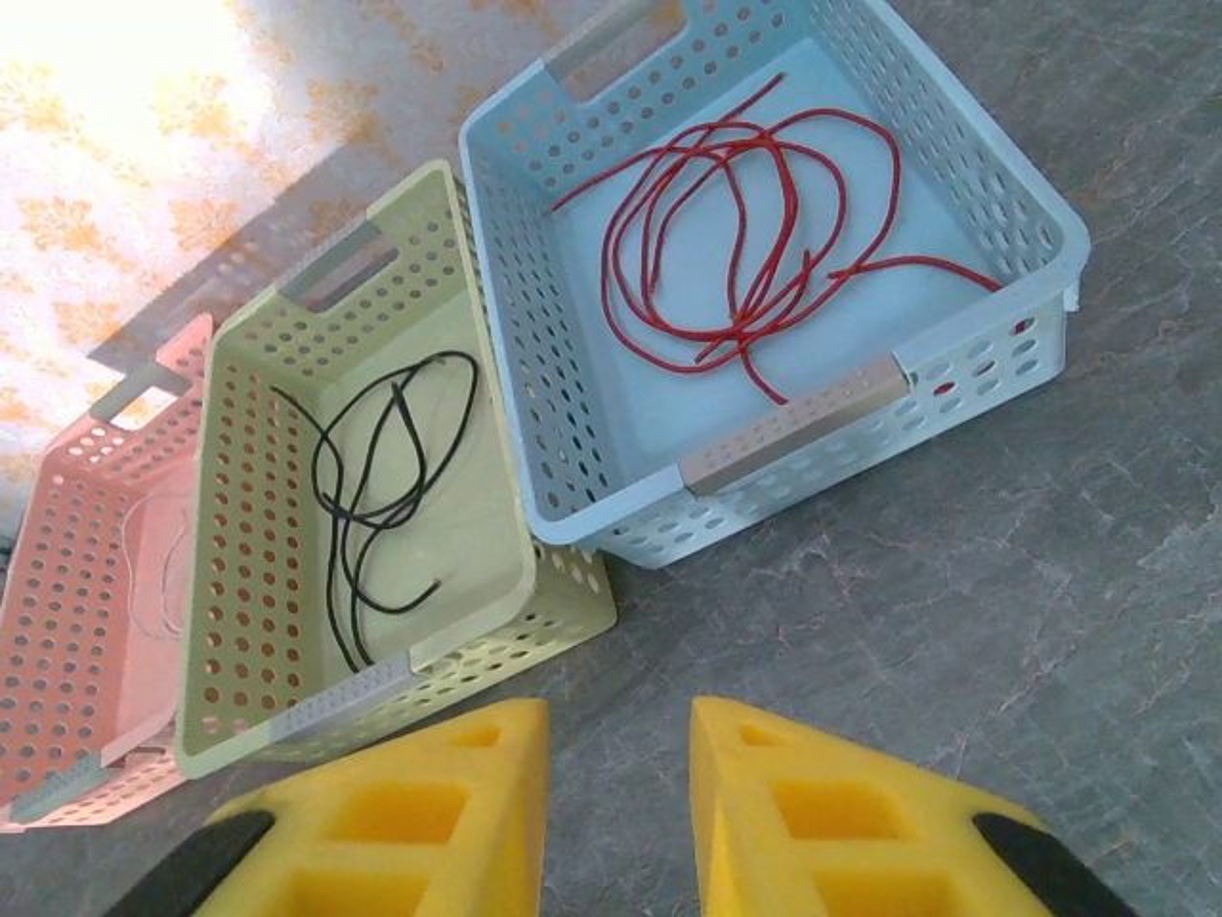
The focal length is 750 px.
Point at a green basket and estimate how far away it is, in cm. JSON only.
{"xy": [270, 686], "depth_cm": 39.5}
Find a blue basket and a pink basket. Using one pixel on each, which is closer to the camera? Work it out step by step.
Blue basket: pixel (634, 425), depth ~ 38.4 cm
Pink basket: pixel (90, 677), depth ~ 52.1 cm
Compare the depths: 38.4 < 52.1
Closer to the camera: blue basket
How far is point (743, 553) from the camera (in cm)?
32.8
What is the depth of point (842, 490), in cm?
31.6
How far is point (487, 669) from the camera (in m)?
0.344
